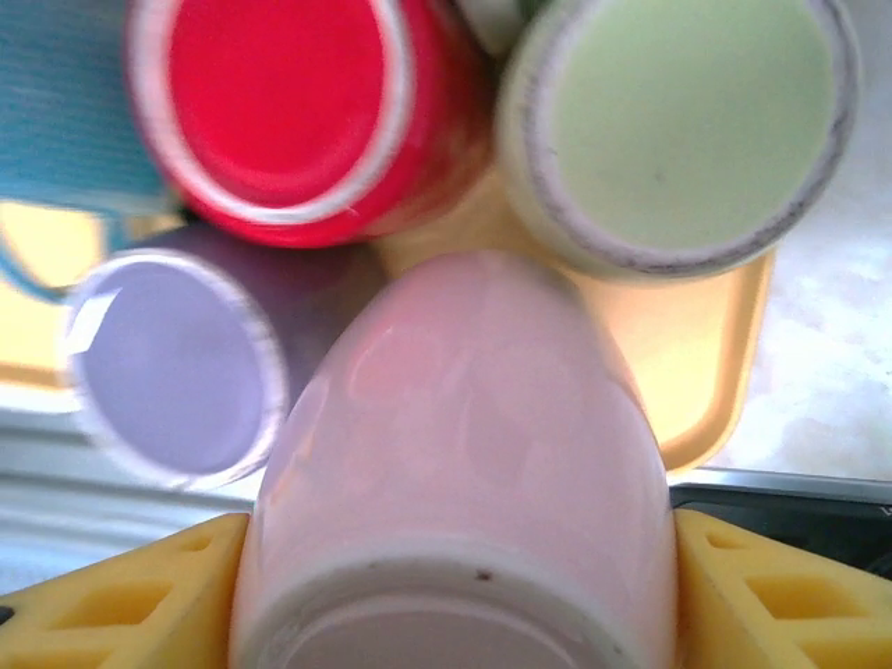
[request] by how far is the pale pink mug at <460, 462> above or below the gripper axis in the wrist cam image
In inches, please.
[reply] up 1.0 inches
